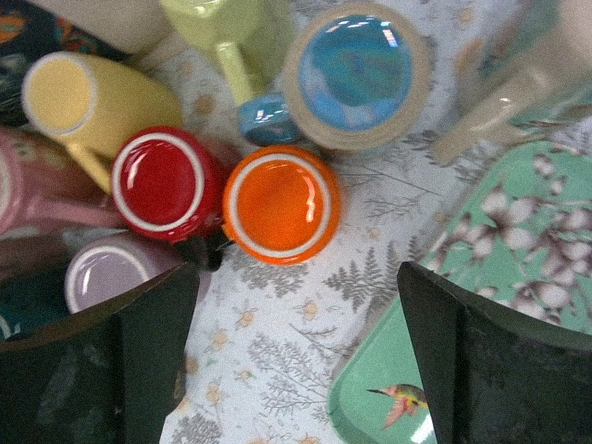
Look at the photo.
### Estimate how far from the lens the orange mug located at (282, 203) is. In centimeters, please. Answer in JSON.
{"value_cm": 24.5}

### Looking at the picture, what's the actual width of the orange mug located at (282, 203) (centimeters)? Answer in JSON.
{"value_cm": 8.1}

